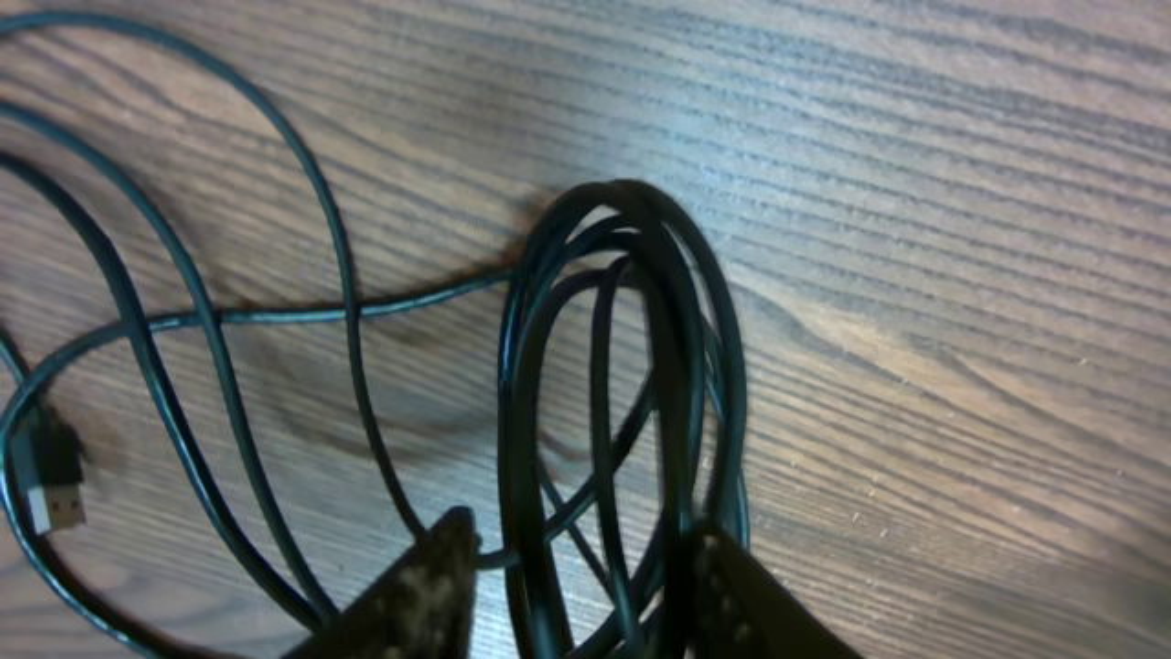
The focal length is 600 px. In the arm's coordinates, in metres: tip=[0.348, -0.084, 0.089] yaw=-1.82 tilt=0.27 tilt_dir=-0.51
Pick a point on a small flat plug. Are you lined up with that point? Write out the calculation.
Small flat plug: at (53, 480)
Going straight down, the gripper lands at: (562, 378)
Offset right in the picture: about -0.156 m
Offset up in the picture: about -0.029 m
Picture right, in the arm's axes = (cos(yaw), sin(yaw)) = (cos(-1.82), sin(-1.82)) = (-0.247, -0.969)
Picture up, in the arm's axes = (-sin(yaw), cos(yaw)) = (0.969, -0.247)
Move = offset right * picture right + offset up * picture up = -0.156 * (-0.247, -0.969) + (-0.029) * (0.969, -0.247) = (0.010, 0.158) m
Goal = tip + move = (0.348, -0.084) + (0.010, 0.158) = (0.358, 0.074) m
Length of the move = sqrt(0.010^2 + 0.158^2) = 0.158 m
Lined up (within 0.02 m)? 0.158 >= 0.02, so no
